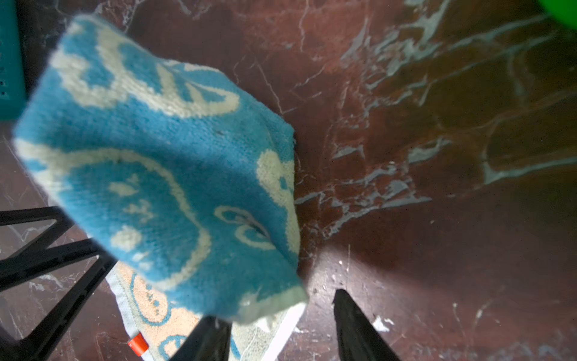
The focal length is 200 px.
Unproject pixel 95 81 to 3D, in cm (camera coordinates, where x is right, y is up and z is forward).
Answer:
(-5.5, 2.8, 6.0)

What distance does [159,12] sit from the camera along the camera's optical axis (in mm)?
140

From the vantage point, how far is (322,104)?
0.363ft

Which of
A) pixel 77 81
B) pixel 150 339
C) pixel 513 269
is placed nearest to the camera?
pixel 77 81

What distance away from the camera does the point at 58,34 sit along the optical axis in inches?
7.09

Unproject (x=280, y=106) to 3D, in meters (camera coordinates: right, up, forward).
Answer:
(0.000, 0.041, 0.119)

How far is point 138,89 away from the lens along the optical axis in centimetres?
6.5

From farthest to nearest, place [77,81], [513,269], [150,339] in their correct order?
[150,339], [513,269], [77,81]

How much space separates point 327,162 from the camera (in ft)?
0.371

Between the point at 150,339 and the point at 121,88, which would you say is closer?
the point at 121,88

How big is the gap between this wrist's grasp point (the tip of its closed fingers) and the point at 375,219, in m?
0.062

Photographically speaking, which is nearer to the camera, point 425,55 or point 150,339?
point 425,55

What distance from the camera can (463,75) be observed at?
8.9 centimetres

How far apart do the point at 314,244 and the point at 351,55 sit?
0.322ft

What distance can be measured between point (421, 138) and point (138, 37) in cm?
19.7

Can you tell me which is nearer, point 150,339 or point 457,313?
point 457,313

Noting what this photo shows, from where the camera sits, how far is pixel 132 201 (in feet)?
0.219

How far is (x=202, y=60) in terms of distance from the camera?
0.436 ft

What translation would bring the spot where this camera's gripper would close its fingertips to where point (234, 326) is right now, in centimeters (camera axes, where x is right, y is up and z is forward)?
(-3.2, -4.5, 4.9)

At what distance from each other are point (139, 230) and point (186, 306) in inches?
1.14

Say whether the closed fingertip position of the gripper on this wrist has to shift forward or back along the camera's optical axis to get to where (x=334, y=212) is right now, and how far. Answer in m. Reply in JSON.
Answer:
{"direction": "forward", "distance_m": 0.021}

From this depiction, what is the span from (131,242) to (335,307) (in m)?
0.085

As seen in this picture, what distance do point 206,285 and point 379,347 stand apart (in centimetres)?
5.8

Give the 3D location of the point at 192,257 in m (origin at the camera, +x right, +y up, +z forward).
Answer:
(-0.031, -0.025, 0.072)

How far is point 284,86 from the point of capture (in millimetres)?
116

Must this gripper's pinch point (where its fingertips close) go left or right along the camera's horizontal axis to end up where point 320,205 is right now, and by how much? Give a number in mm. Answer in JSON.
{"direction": "right", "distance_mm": 24}

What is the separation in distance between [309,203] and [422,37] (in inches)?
3.60
